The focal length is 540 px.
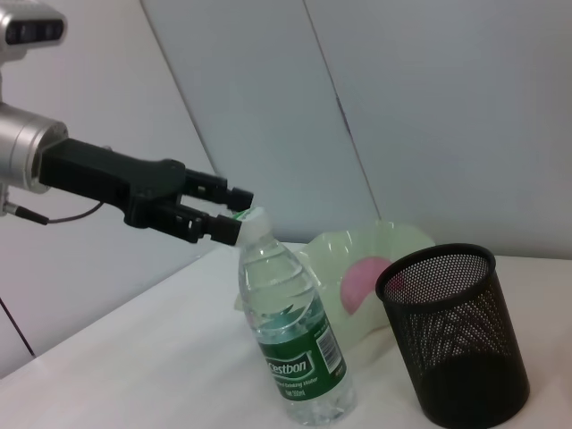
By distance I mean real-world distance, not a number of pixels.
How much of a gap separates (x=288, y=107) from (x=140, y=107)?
0.303m

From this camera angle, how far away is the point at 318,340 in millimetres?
414

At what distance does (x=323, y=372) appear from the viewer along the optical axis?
41.8 centimetres

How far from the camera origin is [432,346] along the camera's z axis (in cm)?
35.5

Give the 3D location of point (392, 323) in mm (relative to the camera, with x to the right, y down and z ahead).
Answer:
(69, 74, 371)

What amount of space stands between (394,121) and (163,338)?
401 millimetres

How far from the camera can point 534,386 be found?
1.267ft

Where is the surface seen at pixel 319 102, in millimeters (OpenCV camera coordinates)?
(35, -145, 691)

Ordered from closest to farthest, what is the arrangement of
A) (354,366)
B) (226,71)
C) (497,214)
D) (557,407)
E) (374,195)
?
(557,407), (354,366), (497,214), (374,195), (226,71)

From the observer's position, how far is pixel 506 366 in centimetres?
36.1

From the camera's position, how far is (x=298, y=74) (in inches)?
27.36

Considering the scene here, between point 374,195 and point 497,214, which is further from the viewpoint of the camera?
point 374,195

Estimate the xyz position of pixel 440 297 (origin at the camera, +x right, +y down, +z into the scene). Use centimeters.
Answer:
(11.4, 6.3, 41.7)

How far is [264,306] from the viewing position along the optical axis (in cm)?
40.9

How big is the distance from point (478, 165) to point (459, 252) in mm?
186

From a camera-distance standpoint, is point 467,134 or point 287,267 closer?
point 287,267

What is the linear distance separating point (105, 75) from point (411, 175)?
53.5 centimetres

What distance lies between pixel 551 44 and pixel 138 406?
51.7cm

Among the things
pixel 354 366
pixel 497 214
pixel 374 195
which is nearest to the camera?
pixel 354 366

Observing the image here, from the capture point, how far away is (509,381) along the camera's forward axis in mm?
363

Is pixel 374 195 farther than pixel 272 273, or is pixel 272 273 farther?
pixel 374 195

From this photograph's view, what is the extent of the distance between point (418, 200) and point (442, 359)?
0.311m

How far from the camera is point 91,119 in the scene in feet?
2.845
